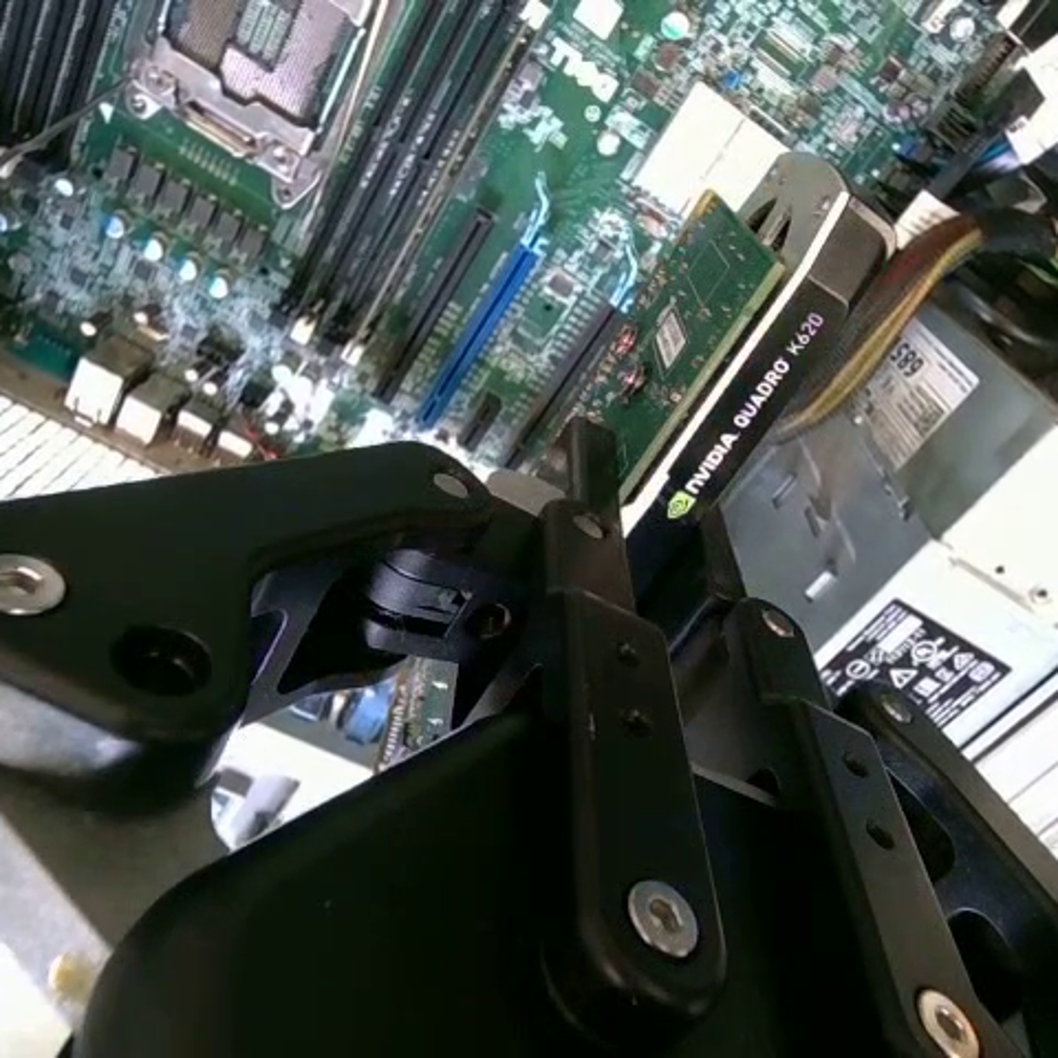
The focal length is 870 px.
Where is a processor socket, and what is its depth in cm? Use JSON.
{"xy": [258, 76], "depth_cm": 30.7}
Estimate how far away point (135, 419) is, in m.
0.348
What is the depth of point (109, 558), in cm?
7.2
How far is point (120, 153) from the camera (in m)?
0.315
